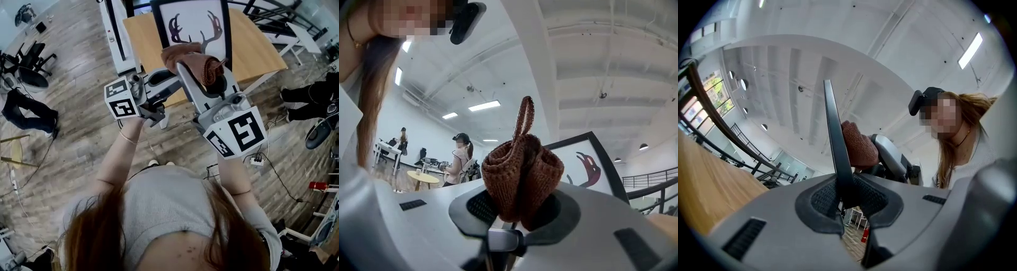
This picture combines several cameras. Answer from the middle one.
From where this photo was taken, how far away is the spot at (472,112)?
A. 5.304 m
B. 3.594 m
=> A
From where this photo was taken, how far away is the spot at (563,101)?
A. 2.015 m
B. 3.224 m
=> B
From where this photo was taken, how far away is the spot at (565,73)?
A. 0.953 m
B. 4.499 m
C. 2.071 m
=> C
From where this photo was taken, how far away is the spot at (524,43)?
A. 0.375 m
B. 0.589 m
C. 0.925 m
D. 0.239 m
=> B
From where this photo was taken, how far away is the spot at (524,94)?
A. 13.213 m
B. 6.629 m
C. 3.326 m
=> C
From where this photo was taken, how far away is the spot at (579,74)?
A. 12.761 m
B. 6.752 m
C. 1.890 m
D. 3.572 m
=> C
